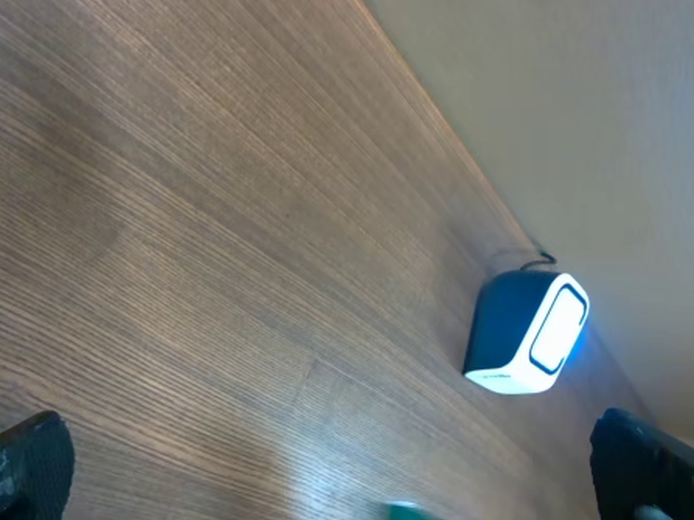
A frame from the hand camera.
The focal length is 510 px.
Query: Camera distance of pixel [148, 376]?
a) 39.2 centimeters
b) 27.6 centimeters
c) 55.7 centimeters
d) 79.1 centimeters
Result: b)
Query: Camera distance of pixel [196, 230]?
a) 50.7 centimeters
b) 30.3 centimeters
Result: b)
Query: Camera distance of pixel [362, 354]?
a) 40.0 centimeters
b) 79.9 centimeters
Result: a)
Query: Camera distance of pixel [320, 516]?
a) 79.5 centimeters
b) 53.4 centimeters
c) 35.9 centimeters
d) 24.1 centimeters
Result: c)
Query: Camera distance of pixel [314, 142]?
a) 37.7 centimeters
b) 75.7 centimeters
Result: a)
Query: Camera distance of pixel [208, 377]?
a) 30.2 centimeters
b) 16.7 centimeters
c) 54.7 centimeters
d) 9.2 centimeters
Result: a)
